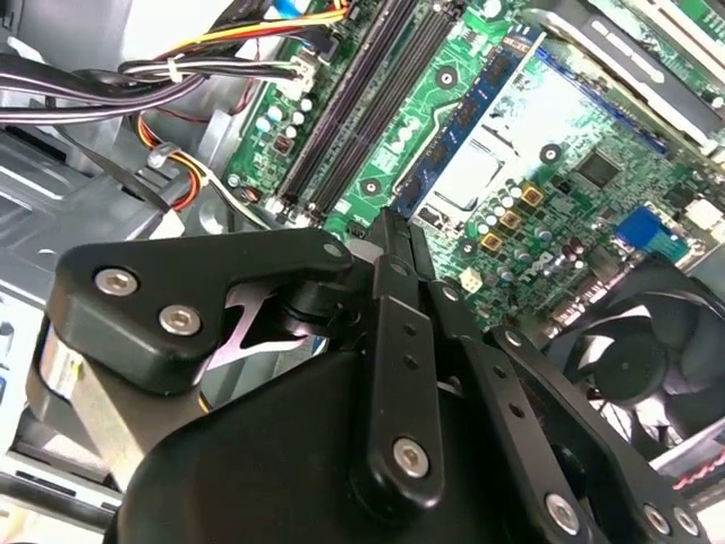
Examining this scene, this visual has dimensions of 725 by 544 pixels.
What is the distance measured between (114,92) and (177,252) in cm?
14.7

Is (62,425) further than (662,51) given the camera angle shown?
No

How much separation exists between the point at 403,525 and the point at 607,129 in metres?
0.257

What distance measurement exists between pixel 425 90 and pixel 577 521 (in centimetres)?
22.5

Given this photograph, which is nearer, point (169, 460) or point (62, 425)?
point (169, 460)

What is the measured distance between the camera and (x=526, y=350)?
0.119 m

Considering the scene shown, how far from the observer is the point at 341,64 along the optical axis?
241 millimetres

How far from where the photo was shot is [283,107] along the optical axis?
247 mm

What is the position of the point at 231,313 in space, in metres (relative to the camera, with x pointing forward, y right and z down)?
(0.097, -0.028, 0.010)

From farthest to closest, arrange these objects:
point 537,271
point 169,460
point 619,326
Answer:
point 537,271 → point 619,326 → point 169,460

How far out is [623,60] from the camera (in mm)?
168

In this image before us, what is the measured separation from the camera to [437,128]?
25.2cm

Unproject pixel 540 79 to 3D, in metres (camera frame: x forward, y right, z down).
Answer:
(0.238, 0.096, -0.101)

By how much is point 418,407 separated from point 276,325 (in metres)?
0.048

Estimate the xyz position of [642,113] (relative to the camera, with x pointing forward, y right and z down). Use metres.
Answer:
(0.184, 0.117, -0.064)

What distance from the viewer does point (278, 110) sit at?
24.7cm

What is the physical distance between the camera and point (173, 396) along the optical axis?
72 mm

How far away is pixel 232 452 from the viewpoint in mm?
59

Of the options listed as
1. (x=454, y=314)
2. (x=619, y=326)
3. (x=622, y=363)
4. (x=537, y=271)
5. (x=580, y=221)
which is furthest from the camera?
(x=537, y=271)

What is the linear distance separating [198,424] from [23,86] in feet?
0.561

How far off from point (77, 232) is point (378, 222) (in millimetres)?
128

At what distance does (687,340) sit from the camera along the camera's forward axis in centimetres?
19.9

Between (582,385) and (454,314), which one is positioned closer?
(454,314)
